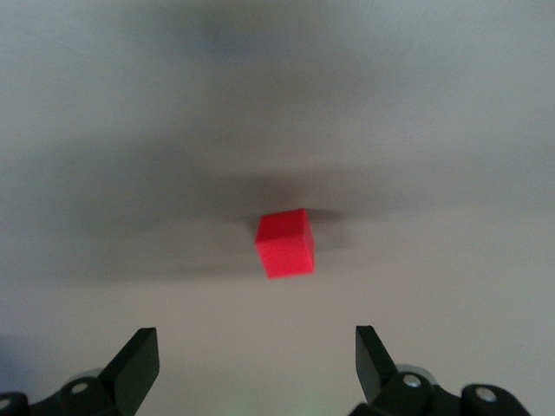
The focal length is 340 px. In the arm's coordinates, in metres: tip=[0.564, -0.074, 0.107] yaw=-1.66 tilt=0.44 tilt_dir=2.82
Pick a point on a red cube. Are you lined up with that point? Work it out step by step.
Red cube: pixel (284, 242)
Going straight down, the gripper lands at: (276, 228)
Error right in the image: about 0.006 m
Error up in the image: about -0.004 m
Image right, in the arm's axes = (cos(yaw), sin(yaw)) = (cos(-1.66), sin(-1.66)) = (-0.089, -0.996)
Image up, in the arm's axes = (-sin(yaw), cos(yaw)) = (0.996, -0.089)
Move = error right * image right + error up * image up = 0.006 * (-0.089, -0.996) + (-0.004) * (0.996, -0.089) = (-0.005, -0.006) m
New position = tip + move = (0.564, -0.074) + (-0.005, -0.006) = (0.559, -0.080) m
Distance to move = sqrt((-0.005)^2 + (-0.006)^2) = 0.008 m
Lined up (within 0.02 m)? 0.008 < 0.02, so yes
